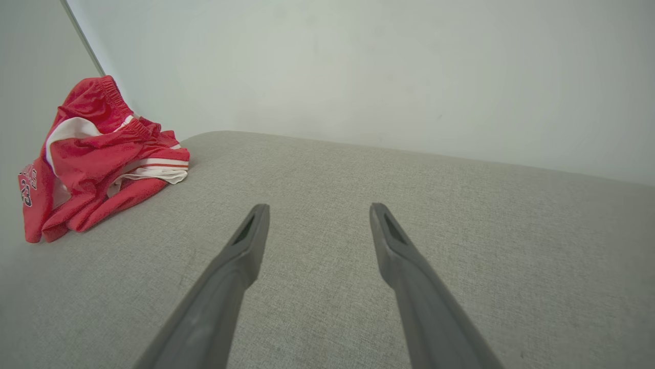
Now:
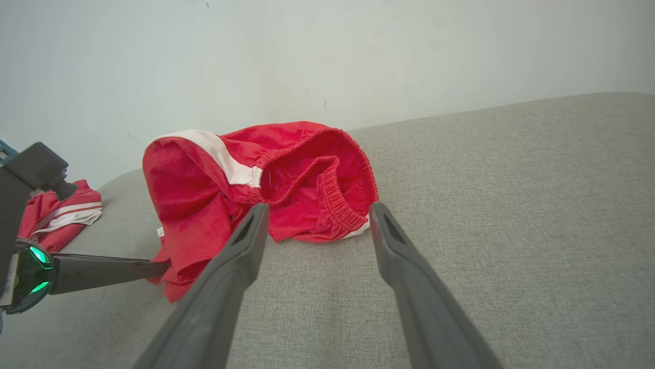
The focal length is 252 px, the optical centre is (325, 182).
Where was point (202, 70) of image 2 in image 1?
[316, 46]
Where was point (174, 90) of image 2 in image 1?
[280, 59]
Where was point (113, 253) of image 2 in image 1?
[195, 233]
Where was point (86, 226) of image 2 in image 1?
[169, 185]
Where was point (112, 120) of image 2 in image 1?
[210, 72]
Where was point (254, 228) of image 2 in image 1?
on the gripper
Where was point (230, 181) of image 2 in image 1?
hidden
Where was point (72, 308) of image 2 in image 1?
[142, 287]
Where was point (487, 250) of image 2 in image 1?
out of view
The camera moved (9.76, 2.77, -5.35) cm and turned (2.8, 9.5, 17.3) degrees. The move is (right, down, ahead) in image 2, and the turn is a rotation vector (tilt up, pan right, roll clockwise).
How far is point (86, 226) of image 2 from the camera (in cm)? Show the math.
Match in image 1: (169, 185)
Lens distortion: too large to triangulate
Depth: about 37.0 cm
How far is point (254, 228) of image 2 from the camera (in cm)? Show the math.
Match in image 1: it moves with the camera, so can't triangulate
Depth: about 8.9 cm
